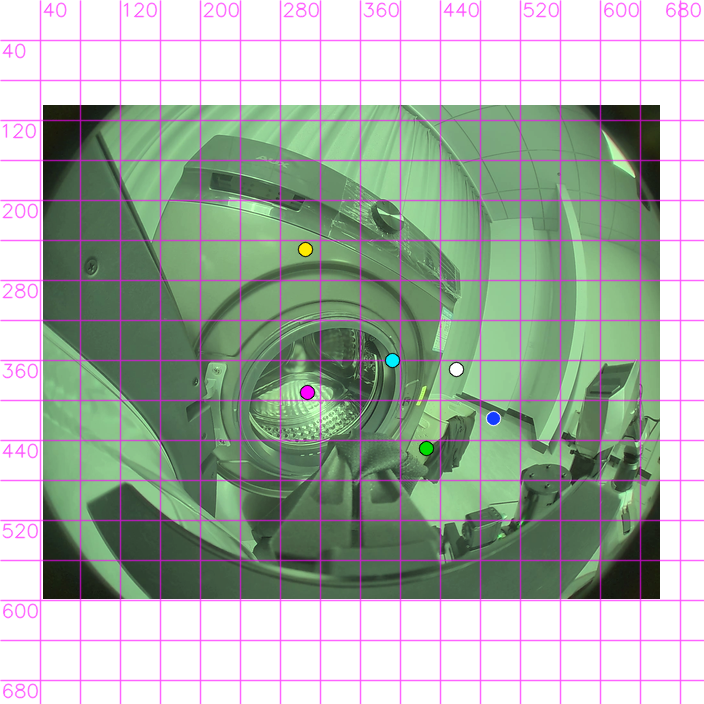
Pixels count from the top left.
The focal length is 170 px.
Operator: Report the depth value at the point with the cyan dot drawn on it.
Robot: ~32.8 centimetres
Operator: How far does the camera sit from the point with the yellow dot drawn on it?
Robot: ~18.8 centimetres
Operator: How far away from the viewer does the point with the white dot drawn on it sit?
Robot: ~181.5 centimetres
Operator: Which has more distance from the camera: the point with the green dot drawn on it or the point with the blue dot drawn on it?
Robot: the point with the blue dot drawn on it
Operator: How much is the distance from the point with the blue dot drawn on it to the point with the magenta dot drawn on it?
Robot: ~229.0 centimetres
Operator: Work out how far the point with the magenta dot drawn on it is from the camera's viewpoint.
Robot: ~57.3 centimetres
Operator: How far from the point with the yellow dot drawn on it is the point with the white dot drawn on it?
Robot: ~213.5 centimetres
